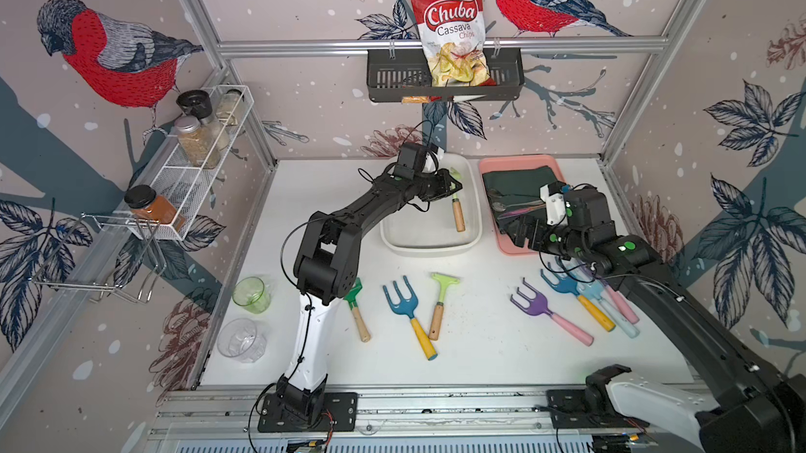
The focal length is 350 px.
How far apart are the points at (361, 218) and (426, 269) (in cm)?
39.9
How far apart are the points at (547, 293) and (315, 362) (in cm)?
59.1
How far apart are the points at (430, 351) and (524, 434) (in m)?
0.249
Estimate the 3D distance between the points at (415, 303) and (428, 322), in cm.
6.0
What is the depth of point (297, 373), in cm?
63.3
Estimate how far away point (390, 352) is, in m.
0.828
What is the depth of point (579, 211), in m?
0.601
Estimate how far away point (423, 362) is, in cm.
82.0
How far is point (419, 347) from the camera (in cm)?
83.2
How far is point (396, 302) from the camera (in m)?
0.903
